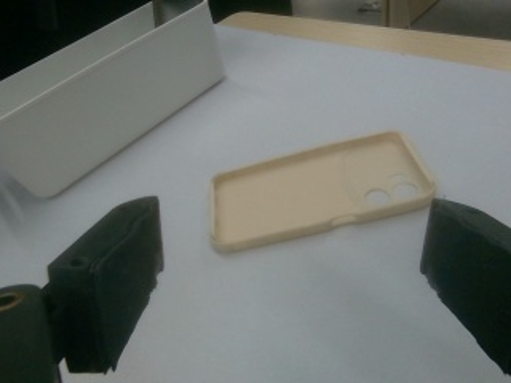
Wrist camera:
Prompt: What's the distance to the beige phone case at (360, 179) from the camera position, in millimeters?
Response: Depth: 276mm.

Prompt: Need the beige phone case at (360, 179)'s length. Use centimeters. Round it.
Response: It's 17cm long.

